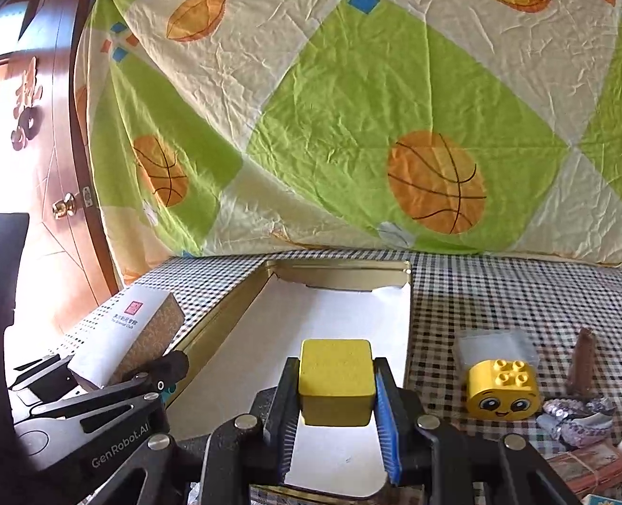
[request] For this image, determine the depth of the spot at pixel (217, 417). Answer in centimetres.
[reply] around 20.7 centimetres
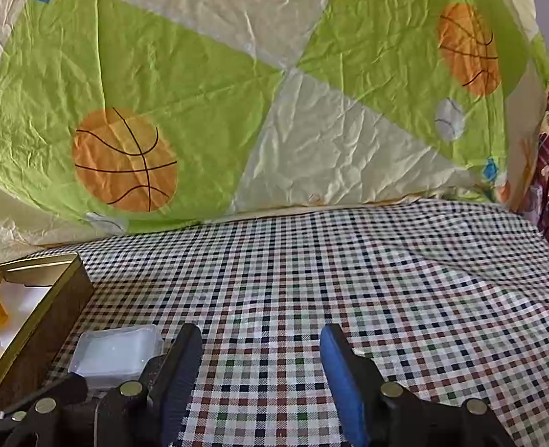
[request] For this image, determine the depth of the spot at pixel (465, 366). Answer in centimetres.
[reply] around 17.9 centimetres
